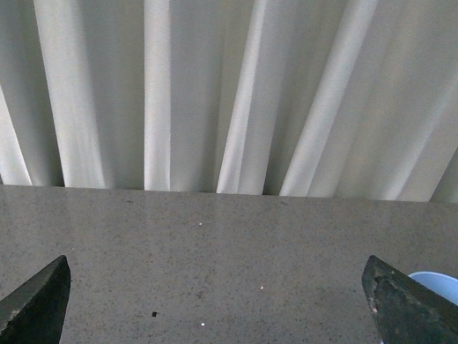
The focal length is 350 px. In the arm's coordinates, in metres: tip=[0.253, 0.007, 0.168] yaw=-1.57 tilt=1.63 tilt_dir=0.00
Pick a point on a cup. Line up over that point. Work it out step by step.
Cup: pixel (441, 284)
Spot straight below the gripper: below the picture
Gap right in the picture ≈ 0.250 m
Gap up in the picture ≈ 0.179 m
Picture right, in the arm's axes = (cos(yaw), sin(yaw)) = (cos(-1.57), sin(-1.57)) = (0.001, -1.000)
Picture up, in the arm's axes = (-sin(yaw), cos(yaw)) = (1.000, 0.001)
Move = gap right × picture right + gap up × picture up = 0.250 × (0.001, -1.000) + 0.179 × (1.000, 0.001) = (0.179, -0.250) m
Target = tip + move = (0.253, 0.007) + (0.179, -0.250) = (0.432, -0.243) m
Length of the move = √(0.179² + (-0.250)²) = 0.307 m
Already lined up (within 0.02 m)? 0.307 ≥ 0.02, so no
